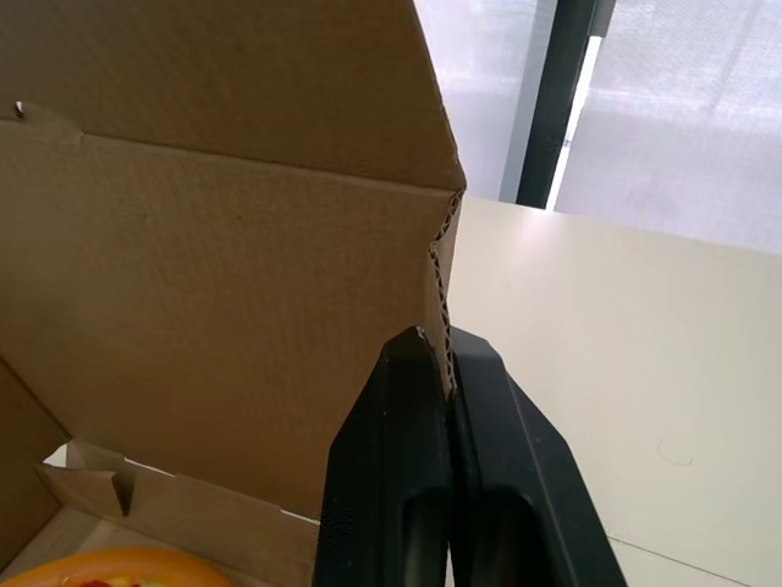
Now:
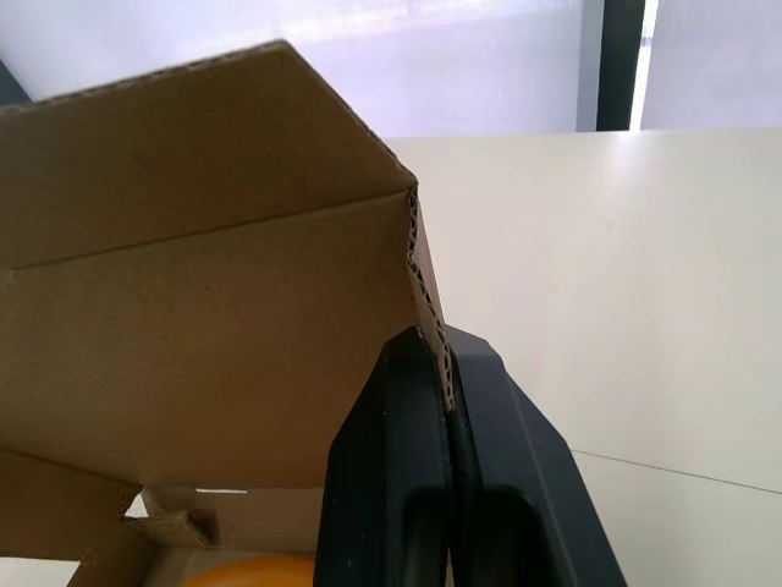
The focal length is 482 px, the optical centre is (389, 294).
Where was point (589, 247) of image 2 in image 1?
[491, 302]
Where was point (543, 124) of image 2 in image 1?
[471, 190]
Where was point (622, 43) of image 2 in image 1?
[547, 135]
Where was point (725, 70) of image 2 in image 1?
[625, 179]
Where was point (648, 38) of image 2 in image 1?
[568, 141]
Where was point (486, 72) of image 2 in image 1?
hidden
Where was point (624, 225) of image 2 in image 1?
[524, 288]
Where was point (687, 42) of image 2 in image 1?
[599, 148]
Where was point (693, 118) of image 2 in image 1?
[596, 213]
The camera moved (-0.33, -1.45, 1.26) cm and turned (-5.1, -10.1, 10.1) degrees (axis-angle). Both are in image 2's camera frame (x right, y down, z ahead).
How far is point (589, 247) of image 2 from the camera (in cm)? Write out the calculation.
Match in image 1: (491, 302)
Lens distortion: small
With the camera's turn undone = (491, 302) rotated by (5.1, 10.1, -10.1) degrees = (580, 231)
Disparity in y = 231 - 247 = -16 px
Pixels from centre = 231 - 294 = -63 px
Depth = (focal length * move down - pixels from centre * move ahead) / disparity = (482 * (-1.45) - (-63) * 1.26) / (-16) = (-698.9 - (-79.38)) / (-16) = -619.52 / (-16) = 38.7 cm
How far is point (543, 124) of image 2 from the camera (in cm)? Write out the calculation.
Match in image 1: (471, 190)
Lens distortion: small
With the camera's turn undone = (471, 190) rotated by (5.1, 10.1, -10.1) degrees = (540, 117)
Disparity in y = 117 - 124 = -7 px, too small to triangulate
Depth: about 80.4 cm
